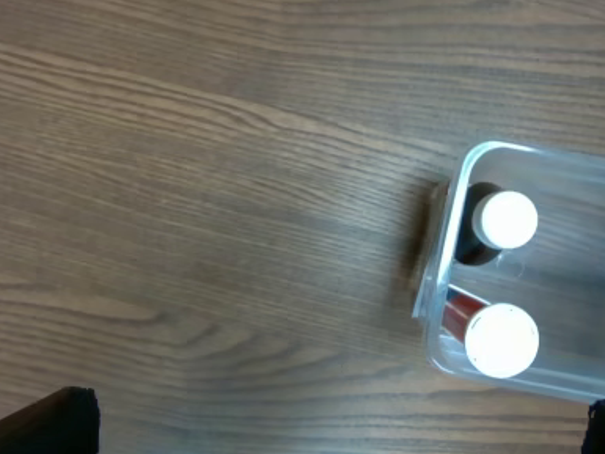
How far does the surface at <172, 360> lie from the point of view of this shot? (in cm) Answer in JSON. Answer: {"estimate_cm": 36.9}
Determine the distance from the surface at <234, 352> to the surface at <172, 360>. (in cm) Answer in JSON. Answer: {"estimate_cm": 4.5}
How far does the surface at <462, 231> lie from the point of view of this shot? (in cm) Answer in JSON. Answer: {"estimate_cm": 27.4}
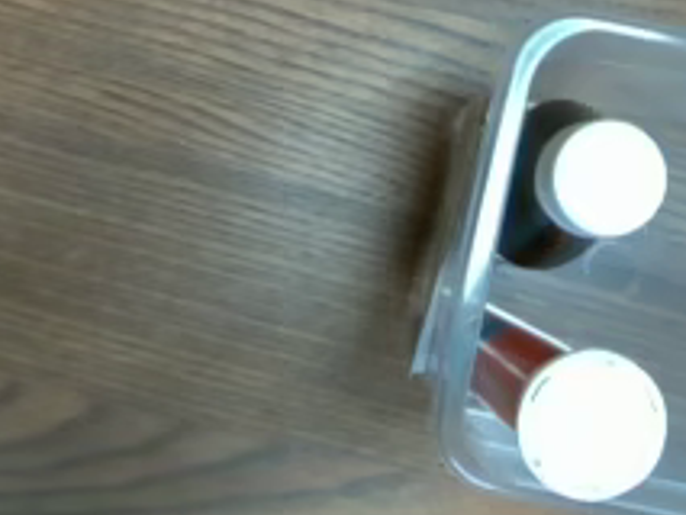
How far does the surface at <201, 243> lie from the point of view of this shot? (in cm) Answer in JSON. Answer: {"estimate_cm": 36.8}
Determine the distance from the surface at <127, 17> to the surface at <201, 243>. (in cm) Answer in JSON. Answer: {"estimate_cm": 8.4}
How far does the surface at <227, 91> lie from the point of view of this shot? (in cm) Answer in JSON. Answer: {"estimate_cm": 36.7}
